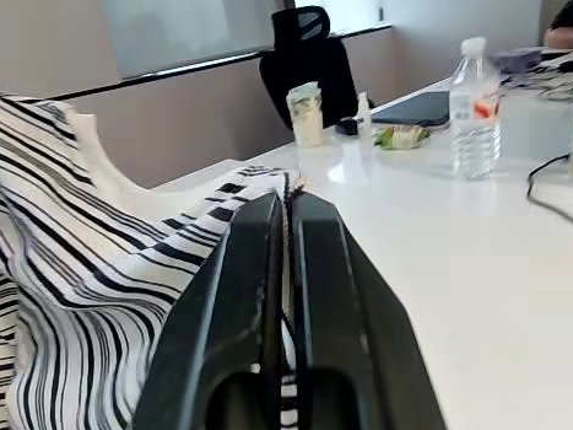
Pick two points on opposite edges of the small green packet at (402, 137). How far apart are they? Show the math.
Physical size ≈ 10.9 cm
Edges: (376, 137), (426, 137)
Size in pixels = 426 - 376 = 50 px
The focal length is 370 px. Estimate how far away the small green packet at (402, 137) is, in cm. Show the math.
Depth = focal length · physical size / size in pixels = 370 · 10.9 / 50 = 80.7 cm
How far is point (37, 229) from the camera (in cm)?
15.1
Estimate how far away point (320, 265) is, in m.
0.066
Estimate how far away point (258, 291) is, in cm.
6.2
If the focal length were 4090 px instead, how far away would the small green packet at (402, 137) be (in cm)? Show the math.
Depth = focal length · physical size / size in pixels = 4090 · 10.9 / 50 = 891.6 cm
